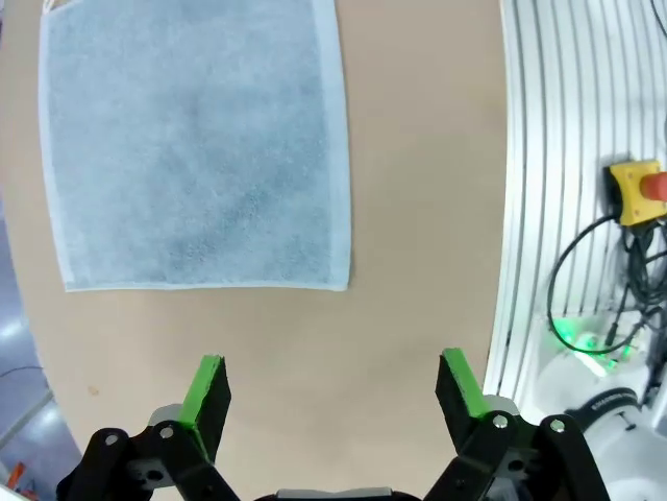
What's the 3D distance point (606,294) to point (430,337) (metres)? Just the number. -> 0.341
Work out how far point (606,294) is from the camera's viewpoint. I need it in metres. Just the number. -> 0.471
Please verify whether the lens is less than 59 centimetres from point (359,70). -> Yes.
